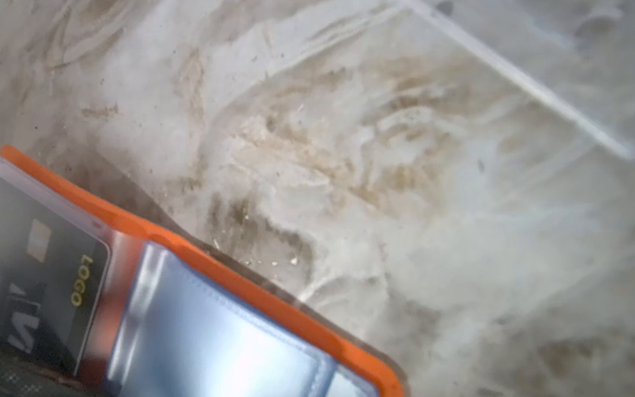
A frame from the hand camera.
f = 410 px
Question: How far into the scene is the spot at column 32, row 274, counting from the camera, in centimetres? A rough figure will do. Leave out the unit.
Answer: 11

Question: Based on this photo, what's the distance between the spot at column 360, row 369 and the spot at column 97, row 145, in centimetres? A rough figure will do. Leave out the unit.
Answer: 11

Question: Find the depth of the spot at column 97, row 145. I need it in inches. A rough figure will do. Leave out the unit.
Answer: 5

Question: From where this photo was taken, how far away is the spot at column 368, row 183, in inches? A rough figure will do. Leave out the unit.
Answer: 4

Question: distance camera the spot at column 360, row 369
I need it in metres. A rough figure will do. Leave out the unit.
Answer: 0.09

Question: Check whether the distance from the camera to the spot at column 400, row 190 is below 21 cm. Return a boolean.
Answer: True

